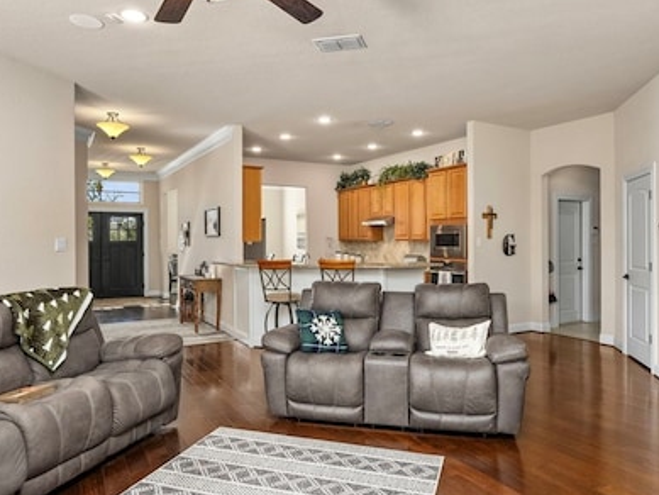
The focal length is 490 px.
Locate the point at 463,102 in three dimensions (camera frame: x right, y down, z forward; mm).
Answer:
(1501, -1624, 5413)

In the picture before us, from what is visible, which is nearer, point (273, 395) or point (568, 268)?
point (273, 395)

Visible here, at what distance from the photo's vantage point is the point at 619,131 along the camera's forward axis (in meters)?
5.68

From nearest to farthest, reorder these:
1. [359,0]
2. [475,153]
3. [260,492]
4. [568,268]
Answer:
[260,492]
[359,0]
[475,153]
[568,268]

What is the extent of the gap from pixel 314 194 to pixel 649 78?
20.0ft

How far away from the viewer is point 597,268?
25.6ft

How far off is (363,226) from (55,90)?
5524 mm

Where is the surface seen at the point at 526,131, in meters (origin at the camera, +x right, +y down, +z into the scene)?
(2.77, -1.64, 6.79)

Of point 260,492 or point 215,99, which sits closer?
point 260,492

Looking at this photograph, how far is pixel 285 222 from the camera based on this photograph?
34.1ft

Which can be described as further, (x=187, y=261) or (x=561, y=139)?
(x=187, y=261)

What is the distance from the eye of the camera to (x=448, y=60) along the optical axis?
13.5ft

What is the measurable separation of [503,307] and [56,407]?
3094mm

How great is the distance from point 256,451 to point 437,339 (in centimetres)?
150

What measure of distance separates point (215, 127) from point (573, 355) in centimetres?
531

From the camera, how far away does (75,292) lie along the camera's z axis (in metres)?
3.62

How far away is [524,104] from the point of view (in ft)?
18.0

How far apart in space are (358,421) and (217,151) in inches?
195

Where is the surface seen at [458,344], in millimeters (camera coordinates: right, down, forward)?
(949, 711, 3593)

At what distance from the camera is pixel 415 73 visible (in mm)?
4480

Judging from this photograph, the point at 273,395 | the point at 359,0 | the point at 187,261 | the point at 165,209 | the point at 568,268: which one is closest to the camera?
the point at 359,0

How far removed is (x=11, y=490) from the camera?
2.25m

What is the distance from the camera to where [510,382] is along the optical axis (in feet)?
10.5
